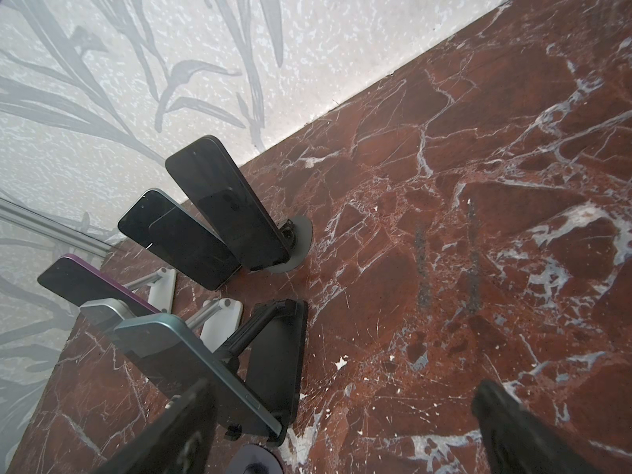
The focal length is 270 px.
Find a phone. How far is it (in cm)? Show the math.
Position in the image: (158, 224)
Edges: (166, 261), (197, 221)
Size in the image = √((197 - 166)² + (261 - 221)²) = 51 px
True size ≈ 6.8 cm
Depth = focal length · true size / size in the image = 270 · 6.8 / 51 = 36.0 cm
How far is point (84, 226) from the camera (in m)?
0.715
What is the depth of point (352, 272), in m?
0.298
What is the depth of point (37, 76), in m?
0.439
